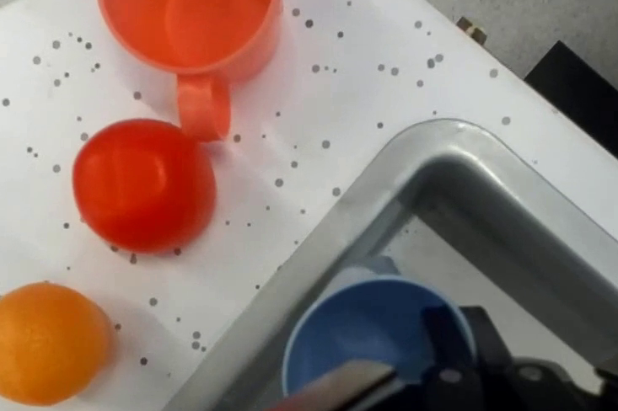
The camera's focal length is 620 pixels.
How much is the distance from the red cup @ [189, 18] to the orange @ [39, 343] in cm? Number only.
12.5

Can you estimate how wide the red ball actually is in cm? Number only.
4.5

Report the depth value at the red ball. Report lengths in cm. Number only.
19.6

